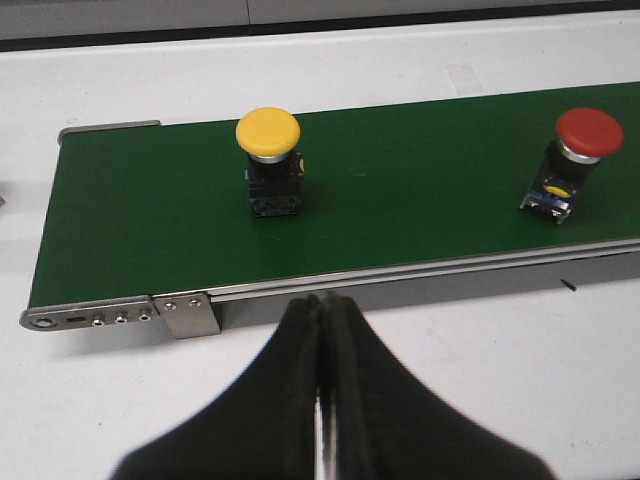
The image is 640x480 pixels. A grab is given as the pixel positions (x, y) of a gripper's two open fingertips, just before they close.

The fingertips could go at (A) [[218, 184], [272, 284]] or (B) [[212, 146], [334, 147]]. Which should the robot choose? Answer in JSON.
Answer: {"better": "B", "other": "misses"}

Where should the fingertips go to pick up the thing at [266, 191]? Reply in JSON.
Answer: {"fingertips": [[216, 171], [328, 166]]}

